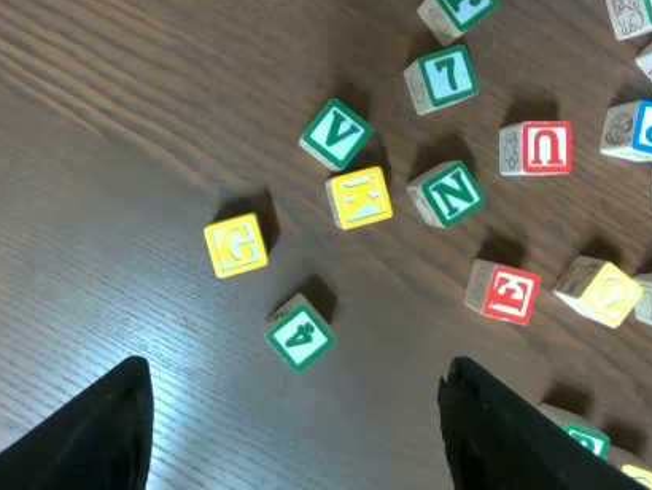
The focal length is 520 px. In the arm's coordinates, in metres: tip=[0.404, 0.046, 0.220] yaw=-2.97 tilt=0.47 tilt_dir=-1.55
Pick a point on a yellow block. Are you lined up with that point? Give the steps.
Yellow block: at (234, 241)
Going straight down, the gripper lands at: (263, 265)
Gap right in the picture ≈ -0.017 m
Gap up in the picture ≈ 0.014 m
Picture right, in the arm's axes = (cos(yaw), sin(yaw)) = (cos(-2.97), sin(-2.97)) = (-0.985, -0.171)
Picture up, in the arm's axes = (-sin(yaw), cos(yaw)) = (0.171, -0.985)
Move = gap right × picture right + gap up × picture up = -0.017 × (-0.985, -0.171) + 0.014 × (0.171, -0.985) = (0.019, -0.011) m
Goal = tip + move = (0.404, 0.046) + (0.019, -0.011) = (0.423, 0.035) m
Distance to move = √(0.019² + (-0.011)²) = 0.022 m
Lined up (within 0.02 m)? 0.022 ≥ 0.02, so no
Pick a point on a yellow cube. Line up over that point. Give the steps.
Yellow cube: at (358, 193)
Going straight down, the gripper lands at: (263, 265)
Gap right in the picture ≈ 0.053 m
Gap up in the picture ≈ 0.042 m
Picture right, in the arm's axes = (cos(yaw), sin(yaw)) = (cos(-2.97), sin(-2.97)) = (-0.985, -0.171)
Picture up, in the arm's axes = (-sin(yaw), cos(yaw)) = (0.171, -0.985)
Move = gap right × picture right + gap up × picture up = 0.053 × (-0.985, -0.171) + 0.042 × (0.171, -0.985) = (-0.045, -0.050) m
Goal = tip + move = (0.404, 0.046) + (-0.045, -0.050) = (0.359, -0.004) m
Distance to move = √((-0.045)² + (-0.050)²) = 0.067 m
Already lined up (within 0.02 m)? 0.067 ≥ 0.02, so no
